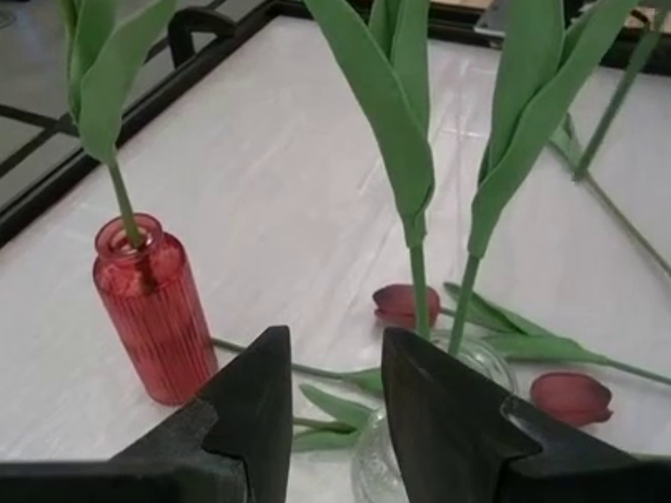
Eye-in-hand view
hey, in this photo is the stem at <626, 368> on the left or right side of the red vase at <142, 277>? Right
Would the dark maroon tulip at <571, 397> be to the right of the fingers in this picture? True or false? True
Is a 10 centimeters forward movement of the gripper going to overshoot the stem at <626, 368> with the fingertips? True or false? False
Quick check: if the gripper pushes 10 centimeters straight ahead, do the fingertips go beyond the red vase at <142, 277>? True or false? False
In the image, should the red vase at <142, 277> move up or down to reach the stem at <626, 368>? Down
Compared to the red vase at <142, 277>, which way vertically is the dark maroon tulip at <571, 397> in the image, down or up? Down
